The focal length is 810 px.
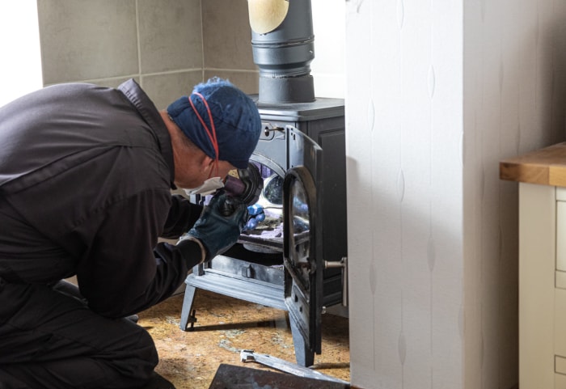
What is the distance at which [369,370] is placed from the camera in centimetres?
227

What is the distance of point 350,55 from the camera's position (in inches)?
83.8

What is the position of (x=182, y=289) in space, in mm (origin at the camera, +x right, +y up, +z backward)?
(-412, -391, -3309)

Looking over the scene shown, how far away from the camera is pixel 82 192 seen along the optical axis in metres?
1.81

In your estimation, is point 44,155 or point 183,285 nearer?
point 44,155

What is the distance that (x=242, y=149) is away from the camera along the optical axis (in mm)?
2059

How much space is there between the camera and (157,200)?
73.2 inches

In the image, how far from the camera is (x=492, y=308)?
2154mm

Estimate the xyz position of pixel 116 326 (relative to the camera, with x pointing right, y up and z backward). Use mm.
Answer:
(-447, -354, -2172)

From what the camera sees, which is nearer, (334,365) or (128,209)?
(128,209)

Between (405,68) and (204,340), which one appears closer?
(405,68)

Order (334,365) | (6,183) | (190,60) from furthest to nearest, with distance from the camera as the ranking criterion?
(190,60), (334,365), (6,183)

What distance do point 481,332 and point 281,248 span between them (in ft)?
2.45

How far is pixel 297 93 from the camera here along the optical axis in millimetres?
2635

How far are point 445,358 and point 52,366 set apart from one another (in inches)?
39.8

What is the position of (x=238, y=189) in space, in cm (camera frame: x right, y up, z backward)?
(-13, 1, -235)

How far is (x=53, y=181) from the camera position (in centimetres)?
182

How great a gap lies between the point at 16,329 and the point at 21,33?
46.7 inches

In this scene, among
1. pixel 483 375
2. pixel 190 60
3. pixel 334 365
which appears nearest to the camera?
pixel 483 375

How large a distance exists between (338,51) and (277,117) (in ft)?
1.56

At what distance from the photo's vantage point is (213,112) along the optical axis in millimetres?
2002

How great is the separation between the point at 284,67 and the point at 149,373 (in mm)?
1050

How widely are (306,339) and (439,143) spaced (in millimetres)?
625
